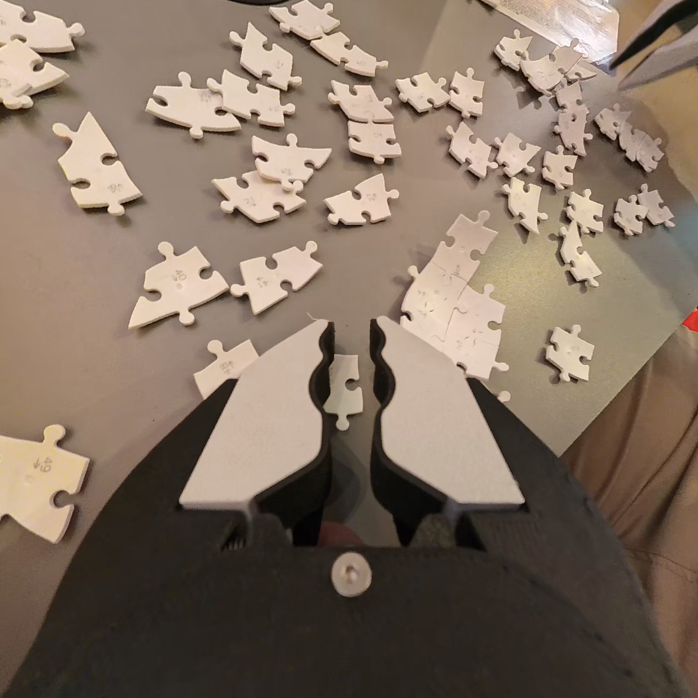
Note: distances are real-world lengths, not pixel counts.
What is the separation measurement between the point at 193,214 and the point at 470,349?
0.148m

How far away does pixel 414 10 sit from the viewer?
0.228 m

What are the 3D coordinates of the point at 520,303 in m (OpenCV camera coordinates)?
(0.102, -0.027, 0.192)

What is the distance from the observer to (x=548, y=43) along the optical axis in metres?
0.268

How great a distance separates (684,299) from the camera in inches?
9.38

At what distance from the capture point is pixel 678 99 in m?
0.310

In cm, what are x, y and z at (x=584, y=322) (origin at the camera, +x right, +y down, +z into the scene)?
(14.9, -1.6, 20.3)

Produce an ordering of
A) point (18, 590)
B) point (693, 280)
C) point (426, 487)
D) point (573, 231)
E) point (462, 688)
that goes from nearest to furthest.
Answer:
point (462, 688) → point (426, 487) → point (18, 590) → point (573, 231) → point (693, 280)

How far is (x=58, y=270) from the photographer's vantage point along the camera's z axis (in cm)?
12.8

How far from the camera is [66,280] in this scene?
5.03 inches

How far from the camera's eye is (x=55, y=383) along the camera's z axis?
0.119 metres

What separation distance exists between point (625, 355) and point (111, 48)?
330mm

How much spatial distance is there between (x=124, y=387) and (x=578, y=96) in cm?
36.8

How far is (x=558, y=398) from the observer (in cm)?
18.3

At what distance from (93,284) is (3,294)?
1.09 inches

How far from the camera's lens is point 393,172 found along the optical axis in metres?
0.188

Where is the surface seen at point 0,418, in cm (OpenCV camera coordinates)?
(-11.8, 2.4, 11.3)

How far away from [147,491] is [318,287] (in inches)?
4.42

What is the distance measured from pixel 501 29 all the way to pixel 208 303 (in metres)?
0.314

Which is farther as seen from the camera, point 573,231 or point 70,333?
point 573,231

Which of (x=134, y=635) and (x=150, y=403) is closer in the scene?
(x=134, y=635)

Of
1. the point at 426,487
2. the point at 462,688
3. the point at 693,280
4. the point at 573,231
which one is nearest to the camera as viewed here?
the point at 462,688

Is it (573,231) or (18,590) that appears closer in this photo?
(18,590)
